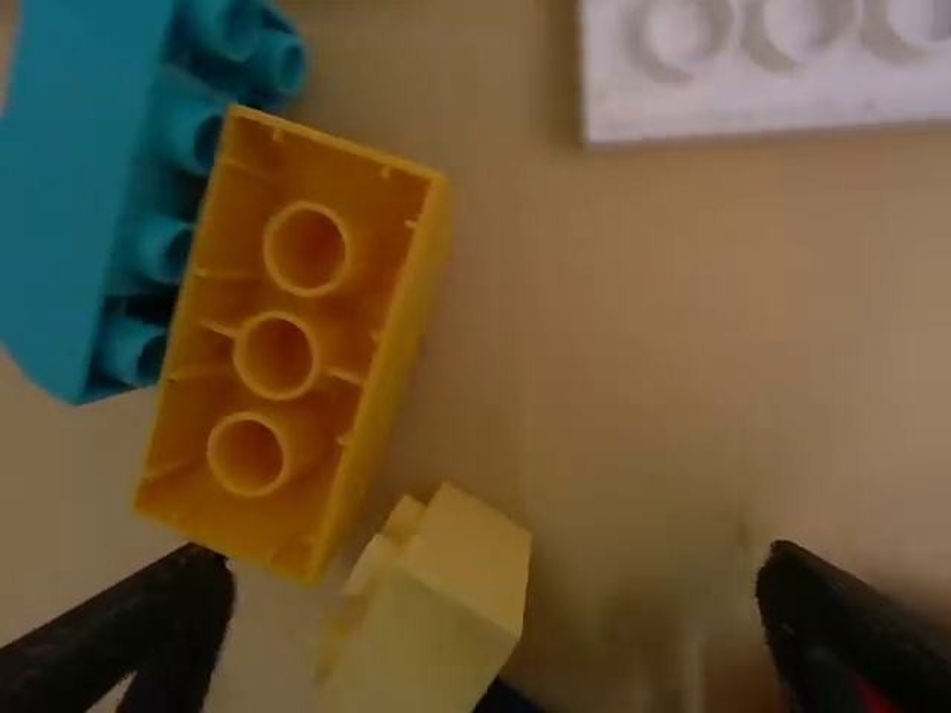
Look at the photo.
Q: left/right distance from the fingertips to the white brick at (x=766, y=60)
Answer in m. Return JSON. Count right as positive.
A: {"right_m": 0.040}
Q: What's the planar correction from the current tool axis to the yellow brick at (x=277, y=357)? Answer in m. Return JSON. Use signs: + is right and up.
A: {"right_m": -0.032, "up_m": 0.035}
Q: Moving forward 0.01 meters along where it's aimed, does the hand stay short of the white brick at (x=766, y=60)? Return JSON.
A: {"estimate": true}
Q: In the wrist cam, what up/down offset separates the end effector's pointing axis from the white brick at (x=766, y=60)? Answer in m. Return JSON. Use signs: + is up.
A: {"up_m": 0.075}
